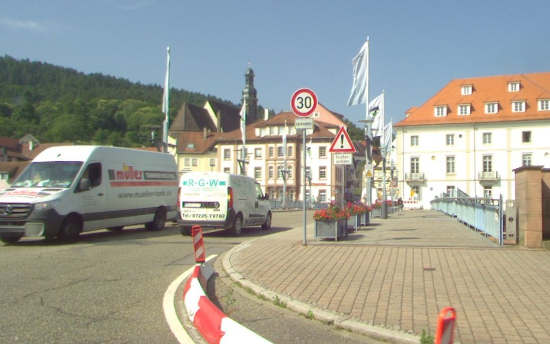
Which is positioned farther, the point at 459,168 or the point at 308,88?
the point at 459,168

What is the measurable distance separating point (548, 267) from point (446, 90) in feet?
208

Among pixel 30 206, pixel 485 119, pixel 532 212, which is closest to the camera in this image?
pixel 532 212

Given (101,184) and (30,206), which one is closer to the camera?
(30,206)

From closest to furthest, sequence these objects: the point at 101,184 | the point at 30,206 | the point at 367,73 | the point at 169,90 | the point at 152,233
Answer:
the point at 30,206, the point at 101,184, the point at 152,233, the point at 367,73, the point at 169,90

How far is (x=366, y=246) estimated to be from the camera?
10174 millimetres

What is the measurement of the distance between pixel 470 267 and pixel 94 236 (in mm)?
10654

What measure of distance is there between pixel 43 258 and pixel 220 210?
5132 millimetres

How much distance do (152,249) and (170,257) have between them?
138cm

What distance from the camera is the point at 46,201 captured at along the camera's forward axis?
1298 cm

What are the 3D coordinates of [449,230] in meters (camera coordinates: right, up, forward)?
(5.46, -1.75, 15.03)

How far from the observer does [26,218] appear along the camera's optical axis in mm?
12771

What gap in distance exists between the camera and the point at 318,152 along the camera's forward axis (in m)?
76.7

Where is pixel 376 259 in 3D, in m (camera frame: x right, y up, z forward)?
(1.82, -1.49, 8.70)

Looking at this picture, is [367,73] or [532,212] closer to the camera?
[532,212]

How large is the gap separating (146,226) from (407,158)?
49567 mm

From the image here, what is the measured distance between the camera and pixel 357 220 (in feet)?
50.2

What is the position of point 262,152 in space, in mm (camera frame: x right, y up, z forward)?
(-1843, 3000, 79875)

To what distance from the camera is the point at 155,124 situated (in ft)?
84.2

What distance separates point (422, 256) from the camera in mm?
8964

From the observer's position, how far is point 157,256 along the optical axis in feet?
33.4

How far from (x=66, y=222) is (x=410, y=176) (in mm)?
54782

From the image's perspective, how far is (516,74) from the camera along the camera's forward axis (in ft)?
211
